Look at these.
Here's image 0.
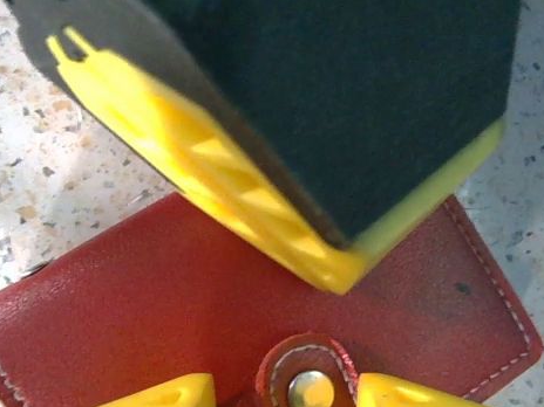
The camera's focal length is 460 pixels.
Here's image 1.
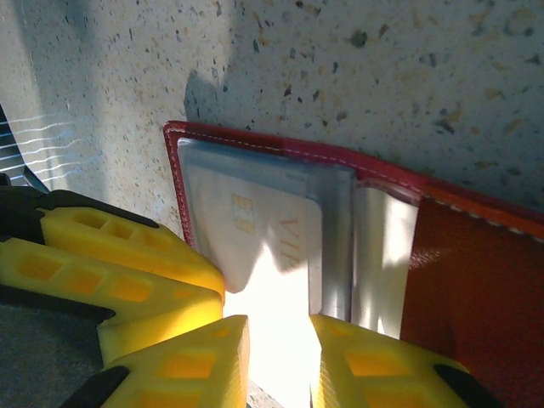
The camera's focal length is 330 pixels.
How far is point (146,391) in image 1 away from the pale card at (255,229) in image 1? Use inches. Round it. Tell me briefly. ~2 inches
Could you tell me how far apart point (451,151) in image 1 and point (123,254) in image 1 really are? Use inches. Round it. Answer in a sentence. It's about 4 inches.
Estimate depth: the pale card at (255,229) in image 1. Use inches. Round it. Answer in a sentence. I'd say 4 inches.
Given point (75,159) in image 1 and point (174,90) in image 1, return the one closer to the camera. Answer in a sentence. Point (174,90) in image 1 sits closer.
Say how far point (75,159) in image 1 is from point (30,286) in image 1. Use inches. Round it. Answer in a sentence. That's roughly 9 inches.
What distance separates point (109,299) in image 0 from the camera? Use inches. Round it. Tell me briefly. About 4 inches from the camera.
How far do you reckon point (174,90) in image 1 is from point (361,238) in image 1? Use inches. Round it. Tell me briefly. ~4 inches
